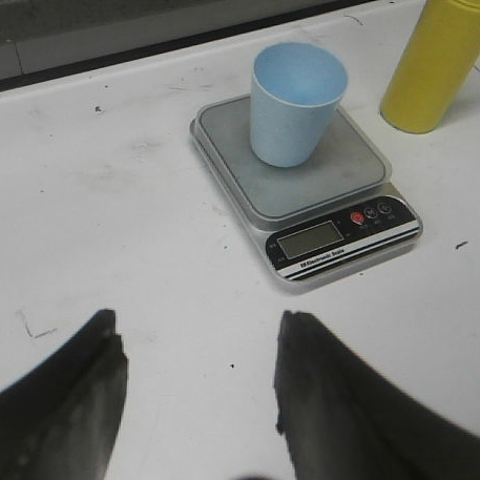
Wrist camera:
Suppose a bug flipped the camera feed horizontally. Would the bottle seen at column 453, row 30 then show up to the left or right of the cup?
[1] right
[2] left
2
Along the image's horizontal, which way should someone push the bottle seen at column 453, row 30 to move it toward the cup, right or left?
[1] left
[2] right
1
